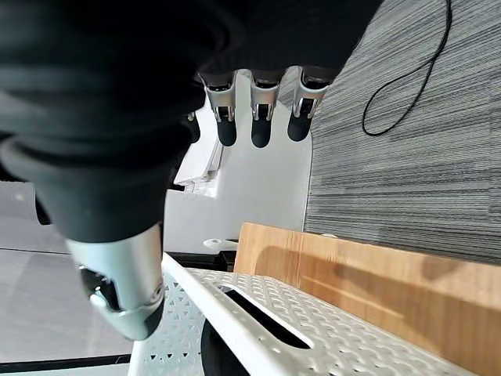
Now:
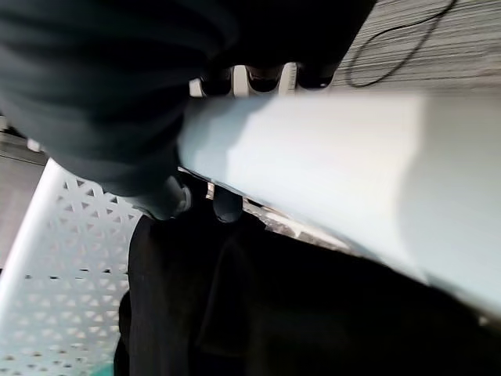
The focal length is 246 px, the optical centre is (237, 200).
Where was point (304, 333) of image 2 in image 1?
out of view
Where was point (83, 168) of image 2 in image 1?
on the gripper
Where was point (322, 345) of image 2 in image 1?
out of view
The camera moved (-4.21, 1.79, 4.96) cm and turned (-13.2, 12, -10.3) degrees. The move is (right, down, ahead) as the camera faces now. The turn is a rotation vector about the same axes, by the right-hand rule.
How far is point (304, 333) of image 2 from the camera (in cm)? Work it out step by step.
In image 1: out of view, so can't triangulate
Depth ≈ 11.1 cm
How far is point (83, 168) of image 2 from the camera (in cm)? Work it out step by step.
In image 1: it moves with the camera, so can't triangulate
Depth ≈ 6.7 cm
